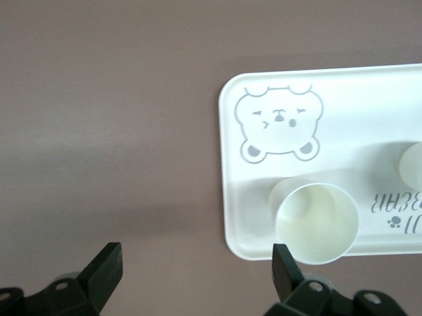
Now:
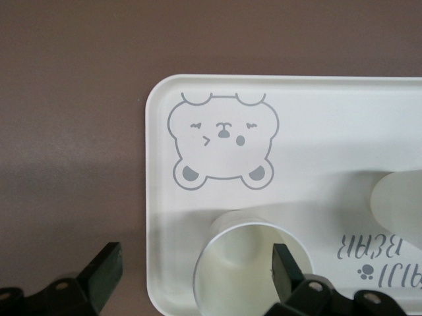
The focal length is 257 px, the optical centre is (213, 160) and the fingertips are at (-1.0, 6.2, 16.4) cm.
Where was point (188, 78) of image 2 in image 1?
[250, 76]
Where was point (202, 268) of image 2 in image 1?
[269, 221]
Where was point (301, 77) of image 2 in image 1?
[342, 69]
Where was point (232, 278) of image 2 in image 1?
[291, 228]
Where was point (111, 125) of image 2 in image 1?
[190, 116]
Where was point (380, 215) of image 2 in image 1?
[407, 177]
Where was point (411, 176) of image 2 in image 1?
out of view
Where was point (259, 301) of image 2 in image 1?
[315, 241]
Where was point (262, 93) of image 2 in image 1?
[309, 84]
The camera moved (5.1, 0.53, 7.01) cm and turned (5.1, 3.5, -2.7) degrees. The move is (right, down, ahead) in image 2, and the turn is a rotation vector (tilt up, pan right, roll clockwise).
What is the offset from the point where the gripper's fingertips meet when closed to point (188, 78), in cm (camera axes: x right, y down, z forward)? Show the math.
Same point in image 1: (250, 76)
Lens distortion: small
With the camera's turn undone = (250, 76) rotated by (-5.1, -3.5, 2.7) degrees = (237, 103)
Shift in x = 237 - 188 = 49 px
Pixels from centre = 237 - 213 = 24 px
Depth = (focal length * move right - pixels from centre * move ahead) / shift = (257 * 5.1 - 24 * 7.01) / 49 = (1310.7 - 168.24) / 49 = 1142.46 / 49 = 23.3 cm
Right of the camera: about -2.3 cm
Down from the camera: about -7.6 cm
From the fingertips = (right, down, depth) - fingertips = (-2.3, -7.6, 23.3) - (-1.0, 6.2, 16.4) = (-1.3, -13.8, 6.9) cm
Between the fingers? no
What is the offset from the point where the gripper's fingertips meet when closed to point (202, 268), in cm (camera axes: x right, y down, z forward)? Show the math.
Same point in image 1: (269, 221)
Lens distortion: small
With the camera's turn undone = (269, 221) rotated by (-5.1, -3.5, 2.7) degrees = (250, 247)
Shift in x = 250 - 202 = 48 px
Pixels from centre = 250 - 213 = 37 px
Depth = (focal length * move right - pixels from centre * move ahead) / shift = (257 * 5.1 - 37 * 7.01) / 48 = (1310.7 - 259.37) / 48 = 1051.33 / 48 = 21.9 cm
Right of the camera = (x - centre x) * depth / focal length = (202 - 213) * 21.9 / 257 = -0.9 cm
Down from the camera = (y - centre y) * depth / focal length = (268 - 160) * 21.9 / 257 = 9.2 cm
From the fingertips = (right, down, depth) - fingertips = (-0.9, 9.2, 21.9) - (-1.0, 6.2, 16.4) = (0.1, 3.0, 5.5) cm
Between the fingers? no
